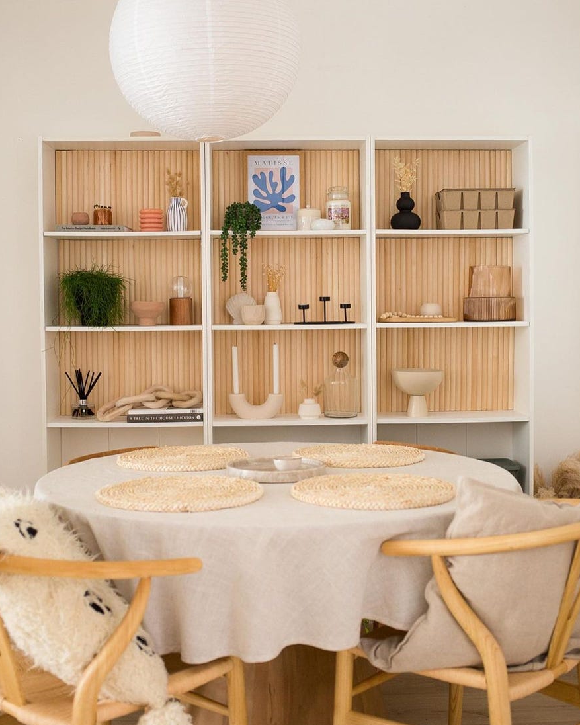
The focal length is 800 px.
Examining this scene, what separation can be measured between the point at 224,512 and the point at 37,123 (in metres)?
2.77

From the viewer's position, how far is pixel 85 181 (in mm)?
3887

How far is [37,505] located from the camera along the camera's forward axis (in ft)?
5.45

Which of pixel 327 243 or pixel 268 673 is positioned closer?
pixel 268 673

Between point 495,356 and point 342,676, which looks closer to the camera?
point 342,676

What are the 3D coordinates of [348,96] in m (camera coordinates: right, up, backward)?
(0.29, 1.30, -3.88)

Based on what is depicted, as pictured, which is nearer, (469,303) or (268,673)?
(268,673)

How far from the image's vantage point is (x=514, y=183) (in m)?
3.88

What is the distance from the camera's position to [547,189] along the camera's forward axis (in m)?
3.93

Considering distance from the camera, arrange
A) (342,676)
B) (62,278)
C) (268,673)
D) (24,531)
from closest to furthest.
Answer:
(24,531) < (342,676) < (268,673) < (62,278)

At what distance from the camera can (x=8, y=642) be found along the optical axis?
1.53m

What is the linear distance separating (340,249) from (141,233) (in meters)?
0.98

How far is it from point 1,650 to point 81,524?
359 millimetres

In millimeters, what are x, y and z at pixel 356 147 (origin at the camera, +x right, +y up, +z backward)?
(323, 1040, -3826)

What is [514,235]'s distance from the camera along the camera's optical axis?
3.87 metres

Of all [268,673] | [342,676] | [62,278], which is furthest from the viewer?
[62,278]

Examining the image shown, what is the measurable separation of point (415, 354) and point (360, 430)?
476 millimetres

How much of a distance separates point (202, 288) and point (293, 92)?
1092 millimetres

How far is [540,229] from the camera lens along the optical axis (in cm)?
395

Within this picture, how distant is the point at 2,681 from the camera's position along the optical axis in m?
1.55

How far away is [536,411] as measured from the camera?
399 cm

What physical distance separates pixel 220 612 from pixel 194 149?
8.78 ft

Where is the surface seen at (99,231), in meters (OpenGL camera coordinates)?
(-0.87, 0.60, -3.63)
